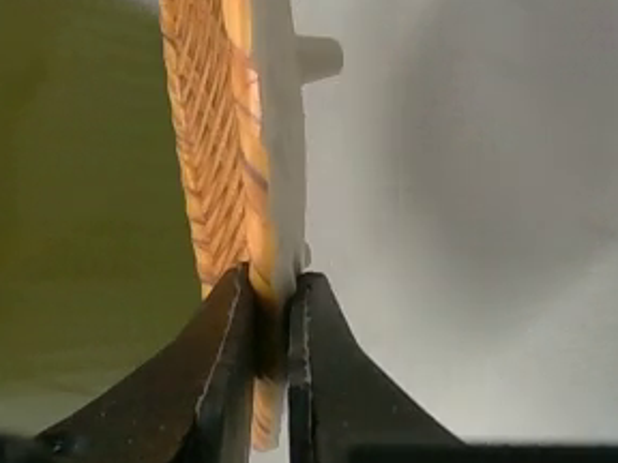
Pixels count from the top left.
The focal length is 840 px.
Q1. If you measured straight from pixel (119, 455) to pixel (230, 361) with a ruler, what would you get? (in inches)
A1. 1.4 inches

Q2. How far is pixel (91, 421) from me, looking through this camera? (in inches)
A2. 3.3 inches

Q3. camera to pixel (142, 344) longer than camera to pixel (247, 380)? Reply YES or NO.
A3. YES

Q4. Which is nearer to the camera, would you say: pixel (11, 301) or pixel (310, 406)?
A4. pixel (310, 406)

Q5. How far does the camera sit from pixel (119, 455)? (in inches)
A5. 2.8 inches

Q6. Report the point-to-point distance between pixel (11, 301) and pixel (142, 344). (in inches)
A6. 2.9 inches

